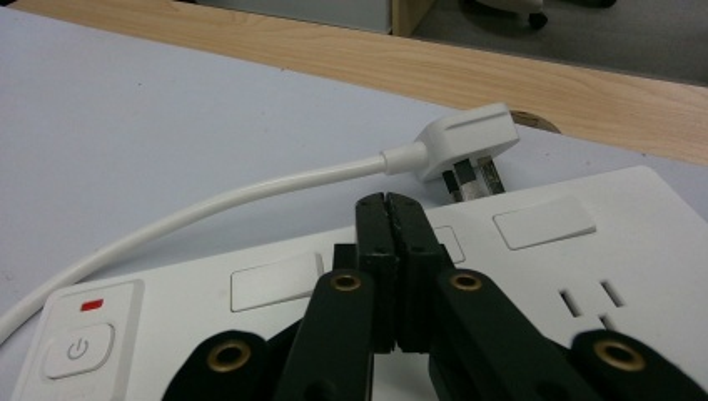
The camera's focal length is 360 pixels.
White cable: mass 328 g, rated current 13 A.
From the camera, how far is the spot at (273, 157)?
roughly 7.3 inches

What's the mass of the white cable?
328 g

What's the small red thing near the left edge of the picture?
It's a small red indicator on the white panel.

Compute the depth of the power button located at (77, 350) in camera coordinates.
roughly 4.1 inches

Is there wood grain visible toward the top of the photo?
Yes, there's a light wood-grain surface across the top.

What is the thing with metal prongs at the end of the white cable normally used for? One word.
Power

